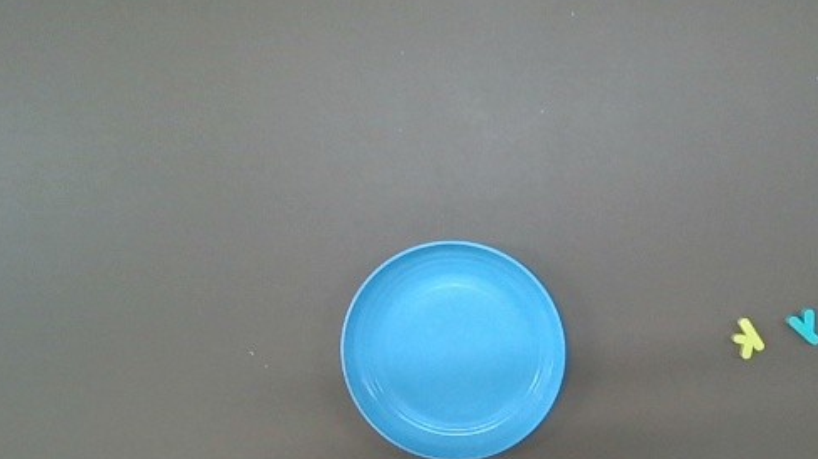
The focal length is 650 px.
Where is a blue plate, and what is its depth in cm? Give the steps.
Location: (451, 330)
Opposite edges: (342, 350), (564, 350)
Size in the image = 564 - 342 = 222 px
True size: about 19.5 cm
Distance = focal length * true size / size in the image = 650 * 19.5 / 222 = 57.1 cm
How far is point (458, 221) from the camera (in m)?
0.580
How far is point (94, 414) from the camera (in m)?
0.618
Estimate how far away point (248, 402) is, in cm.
61.0
